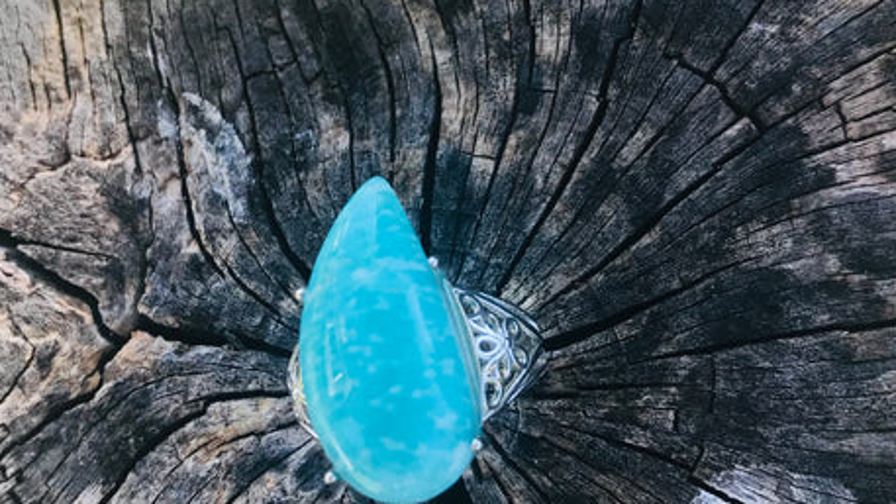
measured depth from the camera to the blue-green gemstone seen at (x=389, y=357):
11.6 cm.
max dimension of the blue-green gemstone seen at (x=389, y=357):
2.4 cm.
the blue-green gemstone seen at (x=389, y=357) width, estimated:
1.3 cm.
